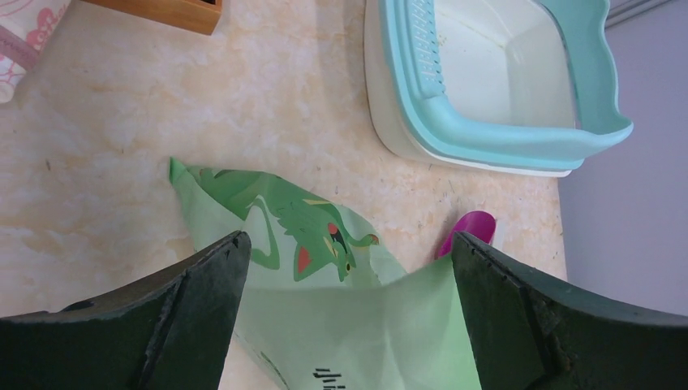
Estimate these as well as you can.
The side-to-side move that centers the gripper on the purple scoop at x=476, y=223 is 19.8cm right.
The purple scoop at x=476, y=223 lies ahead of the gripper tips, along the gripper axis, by 23.8cm.
